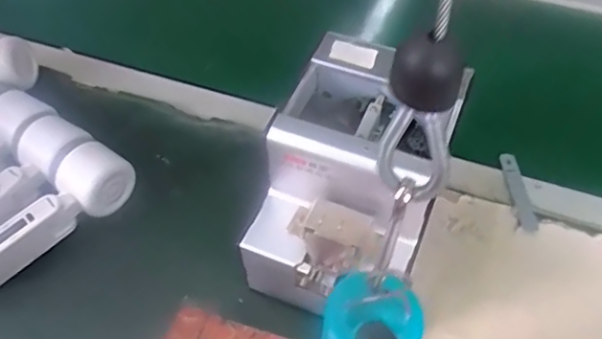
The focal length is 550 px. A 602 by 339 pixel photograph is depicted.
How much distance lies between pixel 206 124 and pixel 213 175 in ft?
0.180

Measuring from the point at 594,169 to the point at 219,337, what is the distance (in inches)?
25.80

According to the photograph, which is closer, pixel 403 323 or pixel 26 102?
pixel 403 323

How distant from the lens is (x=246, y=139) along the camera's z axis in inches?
21.88

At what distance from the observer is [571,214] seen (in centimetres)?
50.6

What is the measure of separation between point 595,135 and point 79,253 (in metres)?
0.706

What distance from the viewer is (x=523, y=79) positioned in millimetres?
754

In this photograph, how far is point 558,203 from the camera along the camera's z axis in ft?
1.684

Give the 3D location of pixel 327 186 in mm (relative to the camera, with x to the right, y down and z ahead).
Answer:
(19, 12, 397)

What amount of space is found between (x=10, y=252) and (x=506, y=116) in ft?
2.124

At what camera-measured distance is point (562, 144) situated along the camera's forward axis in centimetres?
80.7

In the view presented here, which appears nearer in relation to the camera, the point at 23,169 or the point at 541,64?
the point at 23,169

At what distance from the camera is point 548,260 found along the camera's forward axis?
1.565 ft

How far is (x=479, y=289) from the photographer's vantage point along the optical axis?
467 mm

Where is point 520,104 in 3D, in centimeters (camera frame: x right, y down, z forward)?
(31.2, -9.2, 77.8)

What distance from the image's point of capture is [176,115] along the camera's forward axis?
0.559 meters

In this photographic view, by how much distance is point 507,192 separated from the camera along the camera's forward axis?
0.515m

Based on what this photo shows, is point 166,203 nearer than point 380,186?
No

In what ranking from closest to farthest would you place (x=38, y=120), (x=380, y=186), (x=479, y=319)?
(x=380, y=186), (x=479, y=319), (x=38, y=120)

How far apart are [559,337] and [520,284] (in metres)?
0.051

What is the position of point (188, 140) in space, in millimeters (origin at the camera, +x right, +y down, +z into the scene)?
(-114, -30, 553)

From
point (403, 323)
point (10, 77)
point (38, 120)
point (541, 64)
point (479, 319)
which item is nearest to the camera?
point (403, 323)

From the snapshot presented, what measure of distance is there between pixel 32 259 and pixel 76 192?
0.228ft
